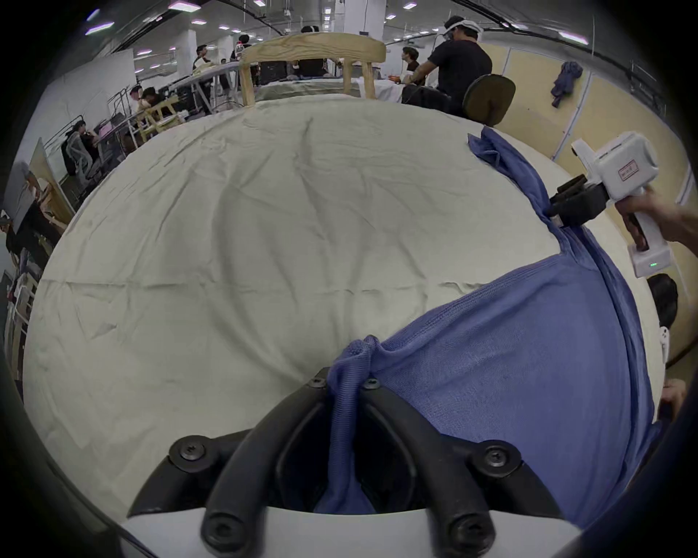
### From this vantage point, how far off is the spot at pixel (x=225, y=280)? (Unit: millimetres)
110 mm

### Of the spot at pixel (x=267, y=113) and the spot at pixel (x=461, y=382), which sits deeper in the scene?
the spot at pixel (x=267, y=113)

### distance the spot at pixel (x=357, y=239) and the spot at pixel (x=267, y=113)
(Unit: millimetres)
452 mm

